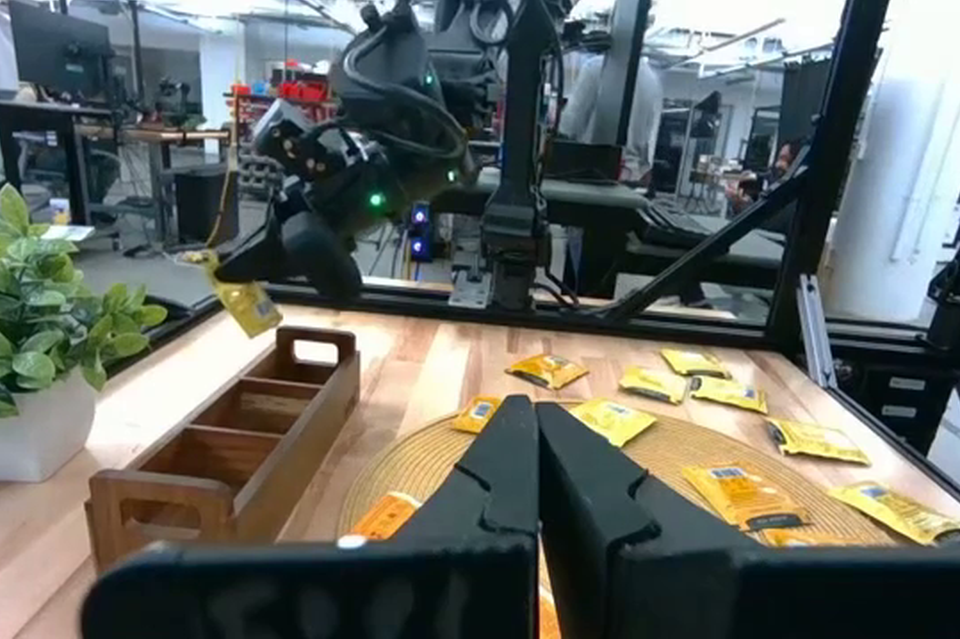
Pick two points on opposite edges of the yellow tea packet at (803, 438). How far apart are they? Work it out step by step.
Real size: about 8.0 cm
Edges: (771, 434), (857, 447)
Size in the image = sqrt((857 - 771)^2 + (447 - 434)^2) = 87 px
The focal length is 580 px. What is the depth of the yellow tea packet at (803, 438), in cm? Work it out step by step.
Depth = focal length * real size / size in the image = 580 * 8.0 / 87 = 53.3 cm
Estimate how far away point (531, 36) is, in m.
0.635
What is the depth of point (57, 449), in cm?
41.8
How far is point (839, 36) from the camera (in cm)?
64.1
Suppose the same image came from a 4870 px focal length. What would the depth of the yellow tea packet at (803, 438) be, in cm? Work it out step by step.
Depth = focal length * real size / size in the image = 4870 * 8.0 / 87 = 447.8 cm
